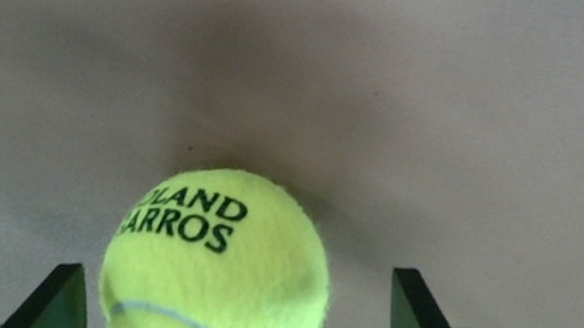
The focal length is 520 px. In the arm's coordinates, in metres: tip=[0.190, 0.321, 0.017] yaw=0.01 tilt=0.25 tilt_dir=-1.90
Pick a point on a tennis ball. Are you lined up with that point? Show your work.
Tennis ball: at (214, 282)
Going straight down, the gripper lands at: (243, 280)
Gap right in the image ≈ -0.002 m
Gap up in the image ≈ 0.025 m
Image right, in the arm's axes = (cos(yaw), sin(yaw)) = (cos(0.01), sin(0.01)) = (1.000, 0.010)
Image up, in the arm's axes = (-sin(yaw), cos(yaw)) = (-0.010, 1.000)
Move = gap right · image right + gap up · image up = -0.002 · (1.000, 0.010) + 0.025 · (-0.010, 1.000) = (-0.002, 0.025) m
Goal = tip + move = (0.190, 0.321) + (-0.002, 0.025) = (0.188, 0.346) m
Length of the move = √((-0.002)² + 0.025²) = 0.025 m
Lined up (within 0.02 m)? 0.025 ≥ 0.02, so no
